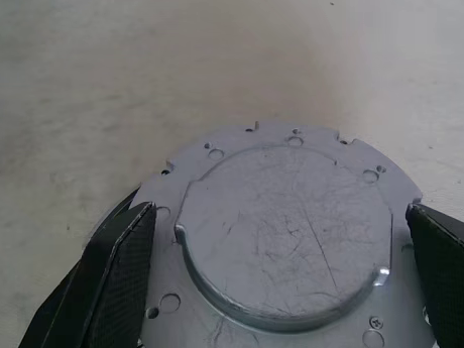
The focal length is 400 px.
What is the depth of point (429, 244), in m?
0.088
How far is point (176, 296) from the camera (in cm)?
9.0
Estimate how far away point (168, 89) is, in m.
0.190
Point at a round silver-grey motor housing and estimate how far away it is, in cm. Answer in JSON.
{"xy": [284, 294], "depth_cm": 8.4}
